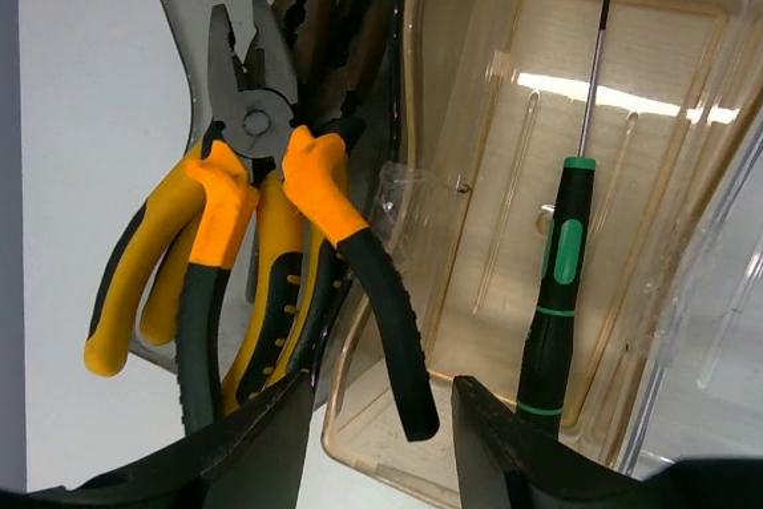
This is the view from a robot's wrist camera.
Copying the photo's arrangement of the orange-handled pliers @ (245, 198) and the green-black screwdriver @ (560, 291) onto a shelf, which side would the green-black screwdriver @ (560, 291) occupy, right or left?
right
Viewed in portrait after an anticlockwise quarter-turn, does the green-black screwdriver @ (560, 291) lie toward the bottom or top?
top
Calling sorted(objects, key=lambda o: o.y) on pixel coordinates with y pointing down, which is first, the green-black screwdriver @ (560, 291) or the orange-handled pliers @ (245, 198)?
the orange-handled pliers
